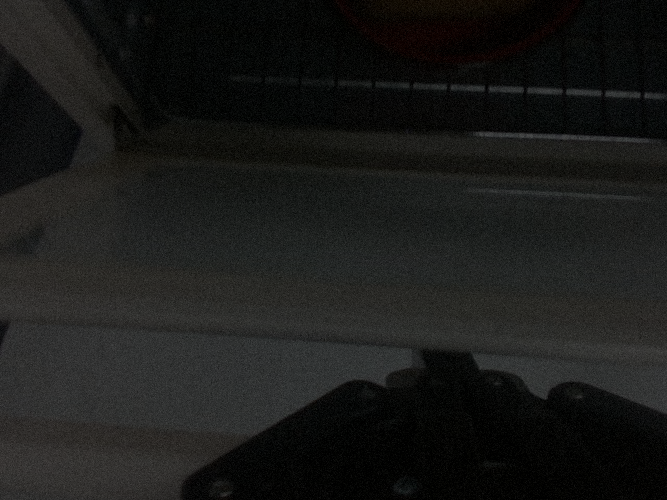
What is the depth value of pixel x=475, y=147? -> About 37.5 cm
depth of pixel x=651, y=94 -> About 40.1 cm
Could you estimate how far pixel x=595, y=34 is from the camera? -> About 41.0 cm
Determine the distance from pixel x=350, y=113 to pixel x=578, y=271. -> About 17.9 cm
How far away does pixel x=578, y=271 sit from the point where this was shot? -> About 40.7 cm
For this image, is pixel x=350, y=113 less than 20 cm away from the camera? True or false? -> False
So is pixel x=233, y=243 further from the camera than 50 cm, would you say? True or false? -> False
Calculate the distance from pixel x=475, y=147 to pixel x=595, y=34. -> About 12.0 cm
